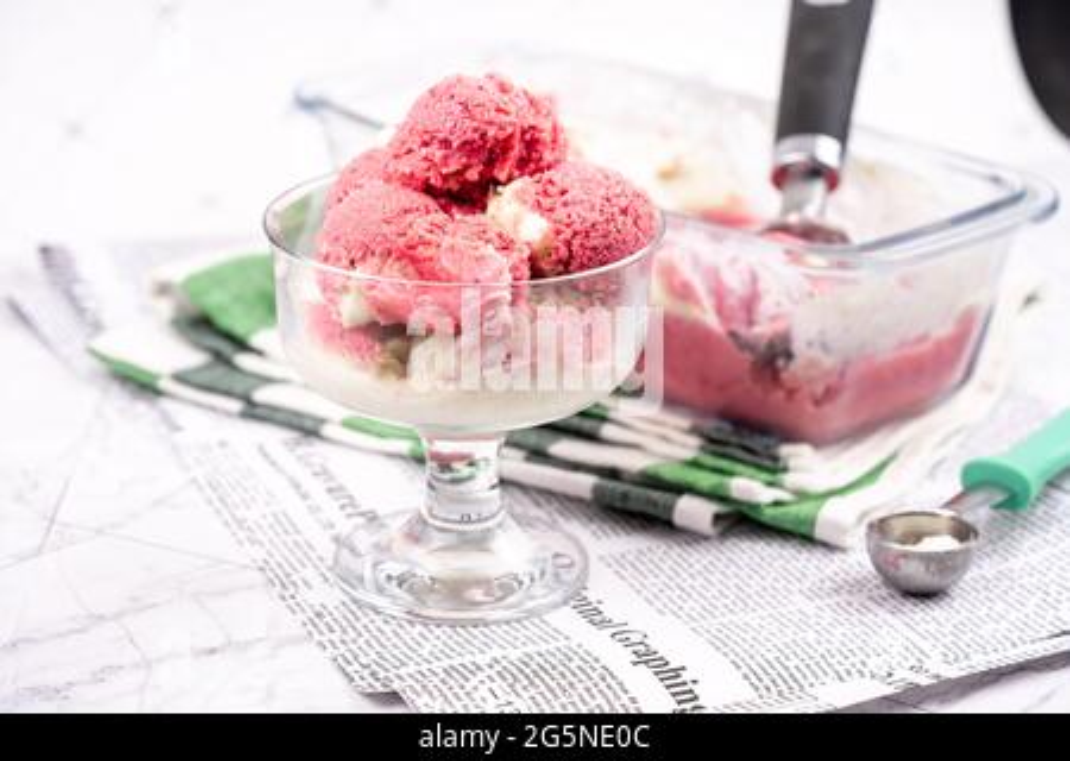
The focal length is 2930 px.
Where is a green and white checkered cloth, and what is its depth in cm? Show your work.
Position in the image: (555, 453)
Endpoints: (98, 338), (911, 481)
Apparent size = √((911 − 98)² + (481 − 338)²) = 825 px
Physical size ≈ 24.2 cm
Distance = focal length × physical size ÷ apparent size = 2930 × 24.2 ÷ 825 = 85.9 cm
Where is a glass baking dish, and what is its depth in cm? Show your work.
Position in the image: (743, 279)
Endpoints: (315, 79), (978, 336)
Apparent size = √((978 − 315)² + (336 − 79)²) = 711 px
Physical size ≈ 21.2 cm
Distance = focal length × physical size ÷ apparent size = 2930 × 21.2 ÷ 711 = 87.4 cm
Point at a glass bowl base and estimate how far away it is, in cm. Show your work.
Position in the image: (462, 569)
Endpoints: (336, 567), (586, 571)
Apparent size = √((586 − 336)² + (571 − 567)²) = 250 px
Physical size ≈ 6.8 cm
Distance = focal length × physical size ÷ apparent size = 2930 × 6.8 ÷ 250 = 79.7 cm
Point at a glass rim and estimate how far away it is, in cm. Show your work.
Position in the image: (414, 281)
Endpoints: (262, 224), (652, 253)
Apparent size = √((652 − 262)² + (253 − 224)²) = 391 px
Physical size ≈ 10.5 cm
Distance = focal length × physical size ÷ apparent size = 2930 × 10.5 ÷ 391 = 78.7 cm
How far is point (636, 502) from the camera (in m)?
0.83
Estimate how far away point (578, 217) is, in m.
0.74
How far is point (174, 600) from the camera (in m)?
0.78
